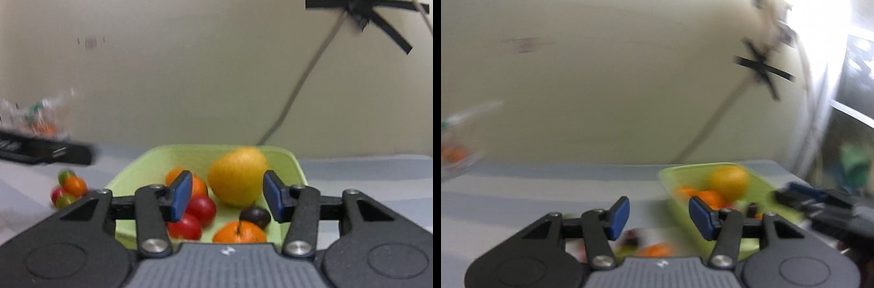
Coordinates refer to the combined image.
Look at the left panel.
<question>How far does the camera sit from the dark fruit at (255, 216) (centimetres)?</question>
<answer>about 20.2 centimetres</answer>
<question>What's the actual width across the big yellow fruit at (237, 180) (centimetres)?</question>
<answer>about 6.5 centimetres</answer>
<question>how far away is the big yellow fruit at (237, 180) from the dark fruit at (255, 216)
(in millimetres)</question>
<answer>about 41 millimetres</answer>
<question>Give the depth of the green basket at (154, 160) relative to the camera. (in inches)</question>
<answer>about 11.1 inches</answer>
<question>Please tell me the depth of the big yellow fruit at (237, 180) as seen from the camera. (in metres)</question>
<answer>about 0.230 metres</answer>
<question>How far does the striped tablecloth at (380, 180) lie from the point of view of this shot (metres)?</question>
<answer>about 0.284 metres</answer>
